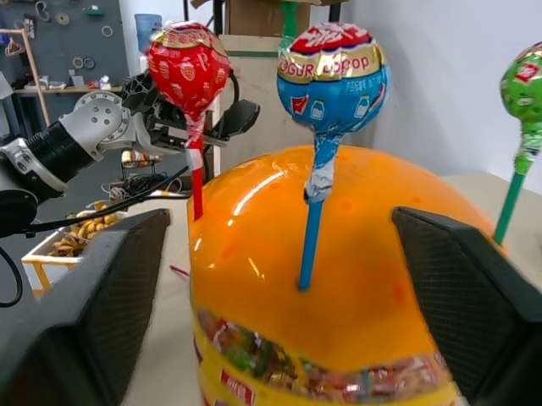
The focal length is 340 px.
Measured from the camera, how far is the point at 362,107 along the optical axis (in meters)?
0.090

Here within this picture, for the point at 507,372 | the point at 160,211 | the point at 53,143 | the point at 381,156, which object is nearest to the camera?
the point at 507,372

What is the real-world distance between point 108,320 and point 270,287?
65 mm

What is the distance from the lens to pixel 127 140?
13.70 inches

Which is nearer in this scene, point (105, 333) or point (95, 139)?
point (105, 333)

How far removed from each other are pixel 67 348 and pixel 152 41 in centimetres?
11.4

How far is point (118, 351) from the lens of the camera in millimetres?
67

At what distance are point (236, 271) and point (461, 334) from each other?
7.6 cm

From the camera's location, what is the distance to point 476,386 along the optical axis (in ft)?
0.221

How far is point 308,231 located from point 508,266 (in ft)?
0.170

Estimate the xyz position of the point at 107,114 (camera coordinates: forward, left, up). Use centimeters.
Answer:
(34.1, 16.3, 8.9)

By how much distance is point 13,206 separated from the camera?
30.5cm

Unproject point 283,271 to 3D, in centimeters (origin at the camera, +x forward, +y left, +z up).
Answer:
(11.9, -0.6, -2.5)

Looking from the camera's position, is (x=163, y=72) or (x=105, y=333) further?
(x=163, y=72)

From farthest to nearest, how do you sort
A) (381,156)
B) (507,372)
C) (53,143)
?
(53,143) → (381,156) → (507,372)

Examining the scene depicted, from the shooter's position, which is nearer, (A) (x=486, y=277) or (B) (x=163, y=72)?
(A) (x=486, y=277)

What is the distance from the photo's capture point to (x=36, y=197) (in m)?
0.327

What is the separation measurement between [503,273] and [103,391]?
0.080 meters

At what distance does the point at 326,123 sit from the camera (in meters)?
0.092

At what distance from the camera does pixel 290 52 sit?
0.093m

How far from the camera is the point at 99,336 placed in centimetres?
6.1

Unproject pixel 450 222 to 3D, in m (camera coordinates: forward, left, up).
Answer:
(0.081, -0.045, -0.005)

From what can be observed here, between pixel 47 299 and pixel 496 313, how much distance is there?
0.273 feet
